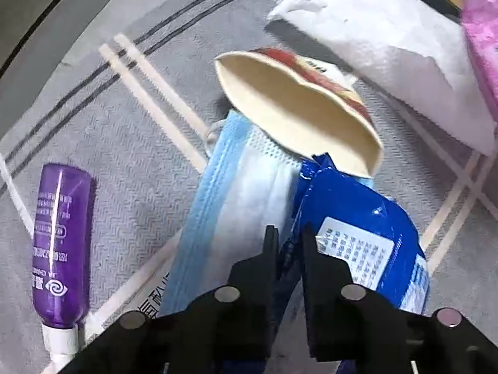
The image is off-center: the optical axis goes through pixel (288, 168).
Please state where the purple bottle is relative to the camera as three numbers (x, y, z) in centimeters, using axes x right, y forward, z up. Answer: (-11.8, 12.4, -4.1)
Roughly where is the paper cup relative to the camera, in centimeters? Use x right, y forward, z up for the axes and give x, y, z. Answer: (0.3, 15.9, 3.0)
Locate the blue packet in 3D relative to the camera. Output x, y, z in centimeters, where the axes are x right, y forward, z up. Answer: (3.3, 12.8, -2.9)
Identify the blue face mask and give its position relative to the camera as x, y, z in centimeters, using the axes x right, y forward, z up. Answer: (-2.4, 14.5, -1.6)
